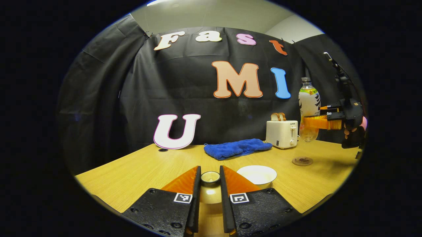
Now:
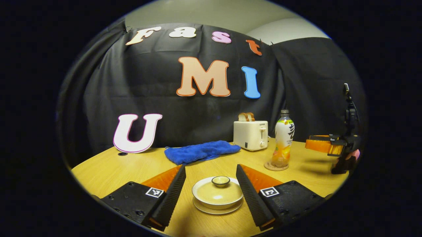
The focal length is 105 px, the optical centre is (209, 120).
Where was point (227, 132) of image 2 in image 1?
[261, 131]
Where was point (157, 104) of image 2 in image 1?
[195, 106]
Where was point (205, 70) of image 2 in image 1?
[238, 73]
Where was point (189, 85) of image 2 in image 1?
[224, 87]
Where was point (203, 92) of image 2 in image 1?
[238, 94]
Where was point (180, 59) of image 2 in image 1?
[213, 63]
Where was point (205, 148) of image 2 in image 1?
[241, 145]
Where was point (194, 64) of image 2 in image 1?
[227, 68]
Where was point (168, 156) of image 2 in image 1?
[208, 151]
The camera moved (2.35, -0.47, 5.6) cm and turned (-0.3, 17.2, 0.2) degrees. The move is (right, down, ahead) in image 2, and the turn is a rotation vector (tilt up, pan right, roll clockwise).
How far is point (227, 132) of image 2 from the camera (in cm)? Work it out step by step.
In image 1: (261, 131)
Lens distortion: small
With the camera's turn undone = (261, 131) rotated by (0.3, -17.2, -0.2) degrees = (226, 129)
Parallax in y = 129 - 132 = -3 px, too small to triangulate
Depth by eye ≈ 70.7 cm
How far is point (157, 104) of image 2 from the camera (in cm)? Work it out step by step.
In image 1: (195, 106)
Lens distortion: too large to triangulate
Depth by eye ≈ 55.9 cm
